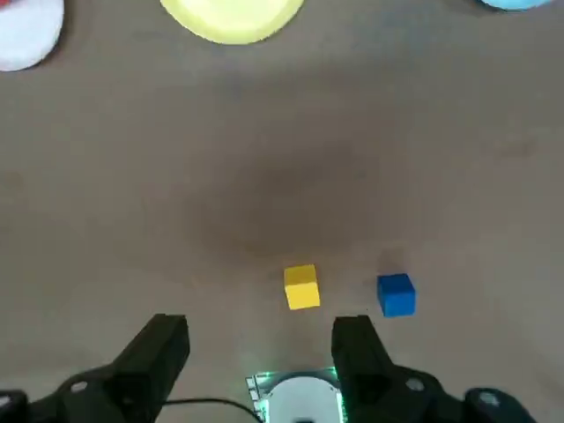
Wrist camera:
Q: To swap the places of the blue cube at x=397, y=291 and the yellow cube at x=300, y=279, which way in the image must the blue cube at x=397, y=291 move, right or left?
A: Left.
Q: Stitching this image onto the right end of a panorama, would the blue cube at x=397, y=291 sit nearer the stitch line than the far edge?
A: No.
